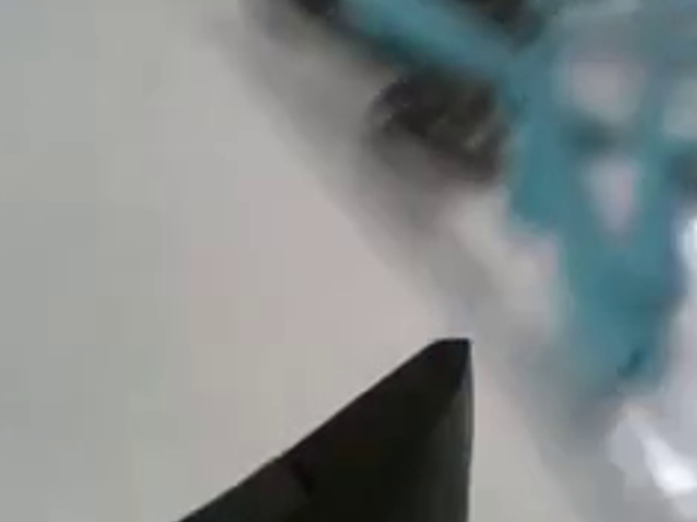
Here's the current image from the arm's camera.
> The spot at x=268, y=22 is how far from the camera?
The spot at x=268, y=22 sits about 36.3 cm away.
> Estimate the distance that separates the spot at x=304, y=220 and the spot at x=283, y=390.
My estimate is 5.7 cm.
> What's the camera depth reading for the spot at x=283, y=390?
The spot at x=283, y=390 sits about 32.3 cm away.
> What distance separates the spot at x=4, y=481 from the camera?
I'd say 35.4 cm.
> what is distance of the spot at x=306, y=96 to the camera
The spot at x=306, y=96 sits about 34.8 cm away.
